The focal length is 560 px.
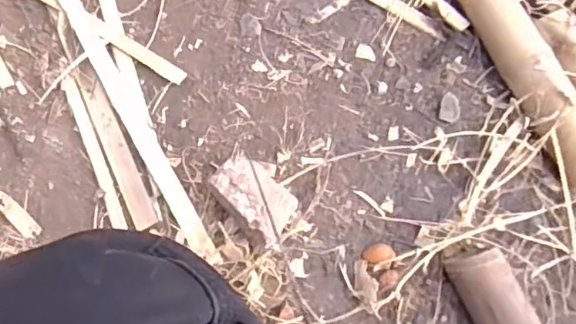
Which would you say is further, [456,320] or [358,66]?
[358,66]

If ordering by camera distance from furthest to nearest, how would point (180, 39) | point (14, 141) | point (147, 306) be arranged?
point (180, 39)
point (14, 141)
point (147, 306)

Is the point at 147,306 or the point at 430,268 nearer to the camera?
the point at 147,306

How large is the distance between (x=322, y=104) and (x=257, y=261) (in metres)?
0.277

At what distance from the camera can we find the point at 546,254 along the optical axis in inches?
37.03

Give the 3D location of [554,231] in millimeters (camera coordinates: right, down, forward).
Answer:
(384, 96, 932)

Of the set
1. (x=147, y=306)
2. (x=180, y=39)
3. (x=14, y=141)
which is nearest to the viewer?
(x=147, y=306)

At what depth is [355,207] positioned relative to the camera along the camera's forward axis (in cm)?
91.1

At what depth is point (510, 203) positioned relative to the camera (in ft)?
3.104

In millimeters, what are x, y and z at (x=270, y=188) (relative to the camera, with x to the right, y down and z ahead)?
(-28, 35, 788)

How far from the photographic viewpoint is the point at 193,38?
3.049ft

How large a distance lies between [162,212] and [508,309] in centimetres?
49.5

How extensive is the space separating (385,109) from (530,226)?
269 millimetres

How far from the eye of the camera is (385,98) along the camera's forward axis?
3.152 feet

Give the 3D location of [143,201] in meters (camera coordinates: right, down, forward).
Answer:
(-0.225, 0.062, 0.849)

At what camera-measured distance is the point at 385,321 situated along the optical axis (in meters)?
0.870

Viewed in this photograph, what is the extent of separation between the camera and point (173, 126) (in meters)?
0.891

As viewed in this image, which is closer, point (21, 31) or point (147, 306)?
point (147, 306)

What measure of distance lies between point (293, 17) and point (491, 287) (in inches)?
19.93

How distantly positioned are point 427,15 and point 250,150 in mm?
390

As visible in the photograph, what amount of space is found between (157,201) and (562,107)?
2.062 ft

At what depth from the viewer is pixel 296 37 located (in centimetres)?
96.0

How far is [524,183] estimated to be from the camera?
3.148 feet
